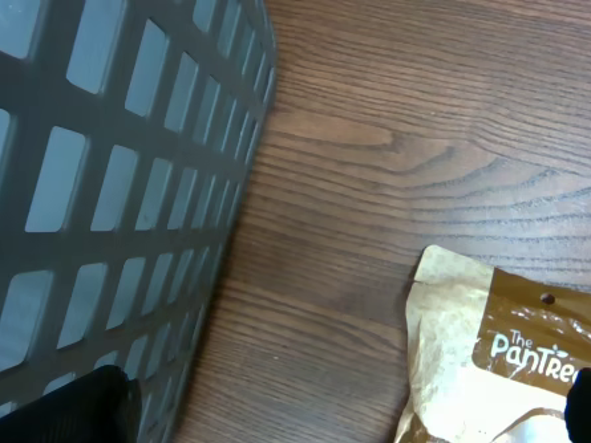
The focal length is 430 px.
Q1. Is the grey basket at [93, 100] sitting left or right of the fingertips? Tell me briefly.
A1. With the gripper as reference, the grey basket at [93, 100] sits to the left.

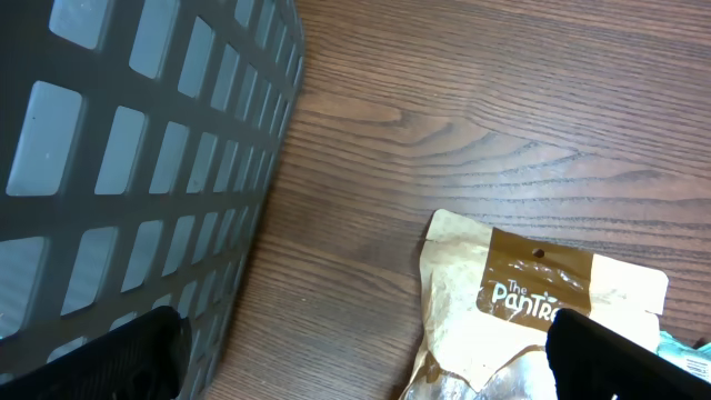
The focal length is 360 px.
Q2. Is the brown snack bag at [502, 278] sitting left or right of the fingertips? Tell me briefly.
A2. With the gripper as reference, the brown snack bag at [502, 278] sits to the right.

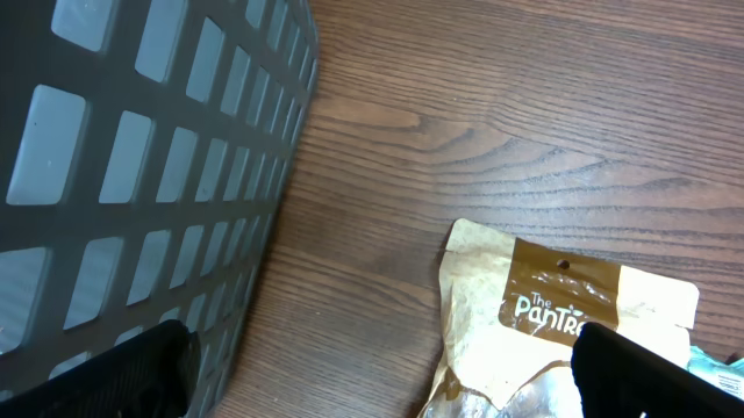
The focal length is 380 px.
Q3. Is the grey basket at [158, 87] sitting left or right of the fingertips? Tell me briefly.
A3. With the gripper as reference, the grey basket at [158, 87] sits to the left.

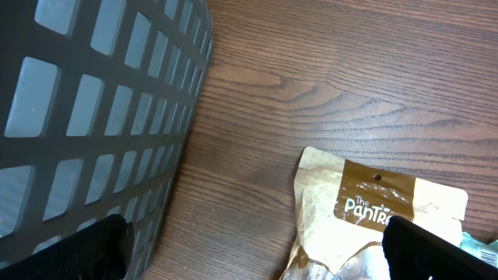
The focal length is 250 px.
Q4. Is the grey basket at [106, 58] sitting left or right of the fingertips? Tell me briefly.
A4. With the gripper as reference, the grey basket at [106, 58] sits to the left.

